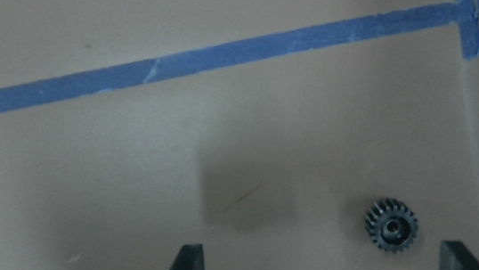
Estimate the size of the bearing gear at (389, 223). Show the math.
Actual size ≈ 2.3 cm
Opposite edges: (372, 206), (410, 244)
Apparent size = √((410 − 372)² + (244 − 206)²) = 54 px
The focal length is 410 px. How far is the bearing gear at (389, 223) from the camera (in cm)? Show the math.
Depth = focal length × actual size ÷ apparent size = 410 × 2.3 ÷ 54 = 17.5 cm
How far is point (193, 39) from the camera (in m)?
0.178
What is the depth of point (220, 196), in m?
0.184
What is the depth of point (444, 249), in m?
0.141
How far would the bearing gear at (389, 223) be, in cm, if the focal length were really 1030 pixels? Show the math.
Depth = focal length × actual size ÷ apparent size = 1030 × 2.3 ÷ 54 = 43.9 cm
